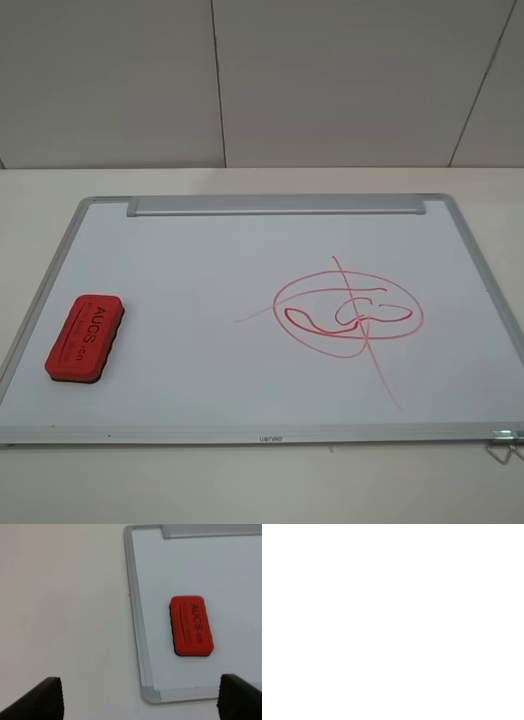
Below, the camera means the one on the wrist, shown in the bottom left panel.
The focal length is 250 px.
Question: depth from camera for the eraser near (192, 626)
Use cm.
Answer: 39.9

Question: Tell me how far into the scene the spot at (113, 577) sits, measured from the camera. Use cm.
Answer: 48.1

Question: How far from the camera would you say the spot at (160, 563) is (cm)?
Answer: 50.5

